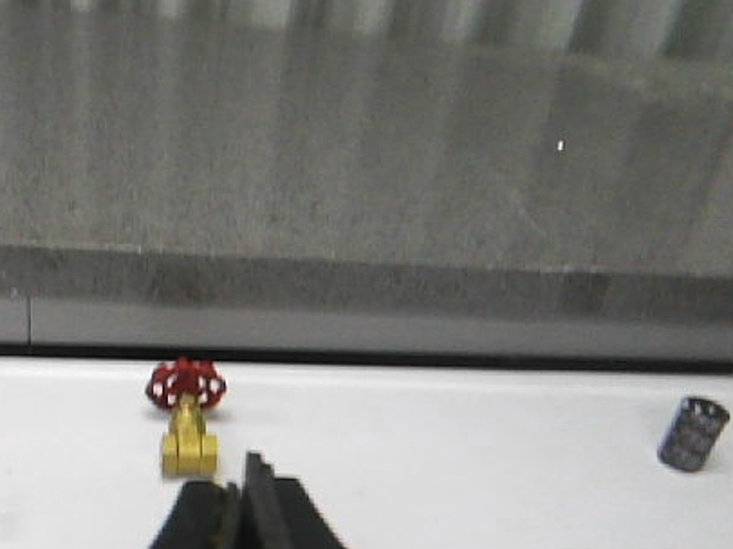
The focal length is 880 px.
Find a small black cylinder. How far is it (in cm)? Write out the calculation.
Position in the image: (699, 419)
Edges: (675, 469), (710, 399)
Size in pixels = sqrt((710 - 675)^2 + (469 - 399)^2) = 78 px
Real size ≈ 5.1 cm
Depth = focal length * real size / size in pixels = 880 * 5.1 / 78 = 57.5 cm
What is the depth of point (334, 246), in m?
0.60
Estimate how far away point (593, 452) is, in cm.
59.1
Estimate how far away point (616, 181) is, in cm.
73.8
